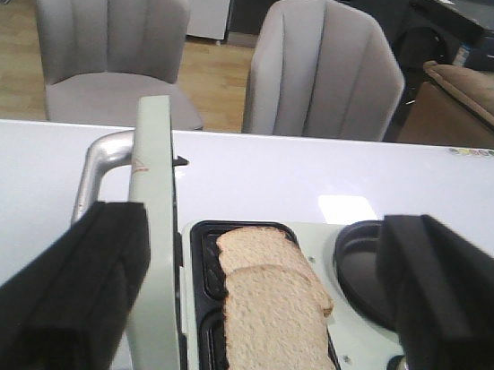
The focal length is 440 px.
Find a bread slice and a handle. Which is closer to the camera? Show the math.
Bread slice: at (276, 330), depth ≈ 42.4 cm
Handle: at (108, 152), depth ≈ 37.5 cm
Comparison: 37.5 < 42.4
Closer: handle
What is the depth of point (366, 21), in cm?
134.3
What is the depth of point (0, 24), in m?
2.877
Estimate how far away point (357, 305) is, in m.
0.494
